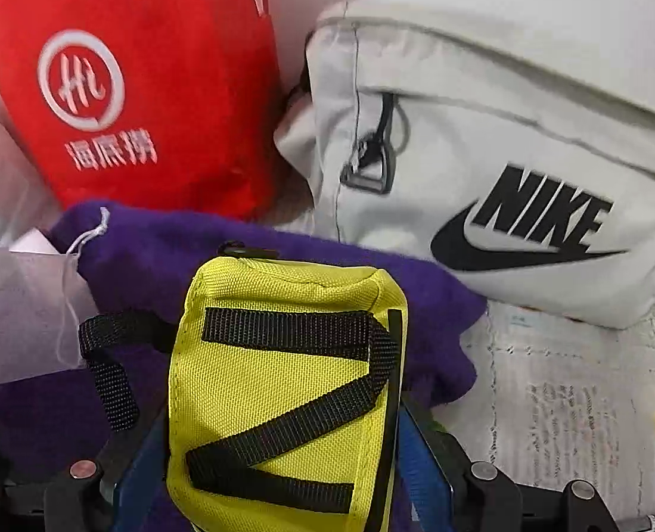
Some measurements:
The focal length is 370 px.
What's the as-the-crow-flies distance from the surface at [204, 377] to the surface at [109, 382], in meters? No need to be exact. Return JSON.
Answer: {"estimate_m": 0.03}
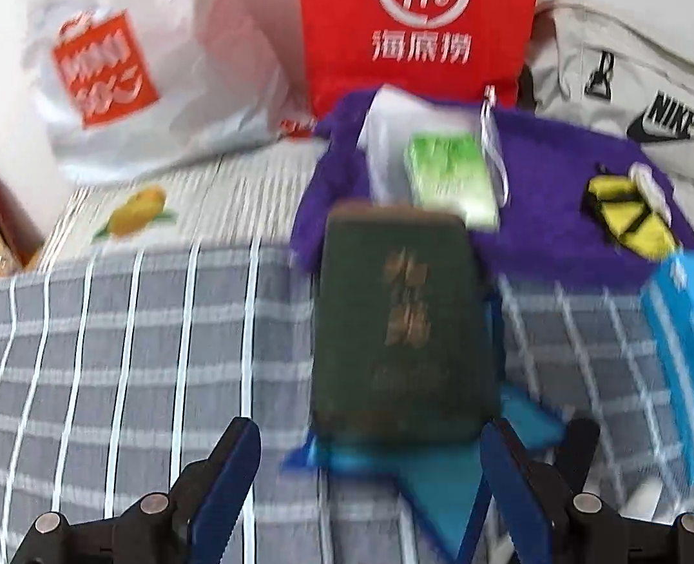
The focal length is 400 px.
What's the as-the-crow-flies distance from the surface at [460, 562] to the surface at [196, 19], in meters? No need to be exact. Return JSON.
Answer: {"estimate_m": 0.38}
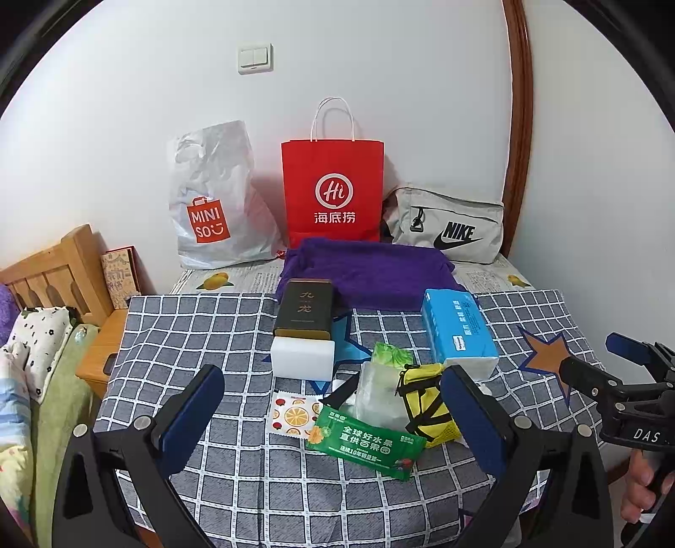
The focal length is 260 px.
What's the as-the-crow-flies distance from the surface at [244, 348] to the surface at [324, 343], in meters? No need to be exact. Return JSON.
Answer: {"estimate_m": 0.14}
